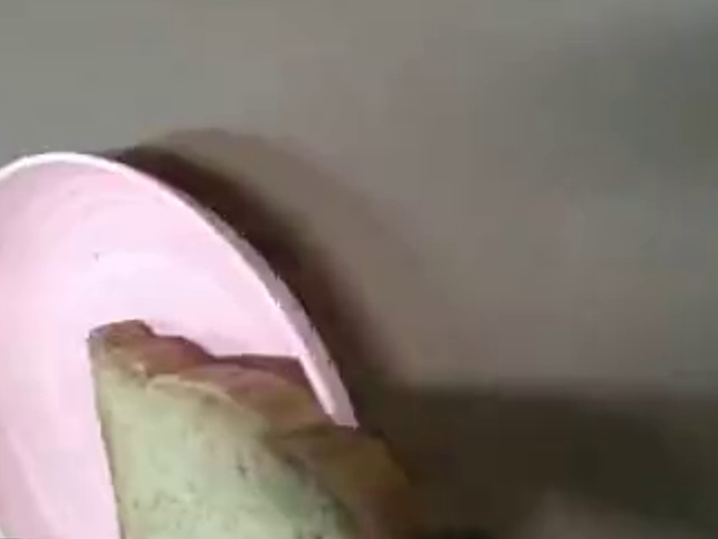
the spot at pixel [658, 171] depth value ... 7.2 in
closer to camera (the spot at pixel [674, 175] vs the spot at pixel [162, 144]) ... the spot at pixel [674, 175]
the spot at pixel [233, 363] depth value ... 9.5 in
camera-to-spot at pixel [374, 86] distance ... 8.5 in
